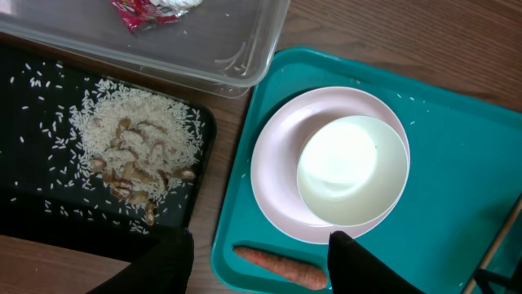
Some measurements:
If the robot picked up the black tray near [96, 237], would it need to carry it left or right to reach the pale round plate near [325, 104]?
Right

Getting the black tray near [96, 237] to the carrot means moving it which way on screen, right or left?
Right

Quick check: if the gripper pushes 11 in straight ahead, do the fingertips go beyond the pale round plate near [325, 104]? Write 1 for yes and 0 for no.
1

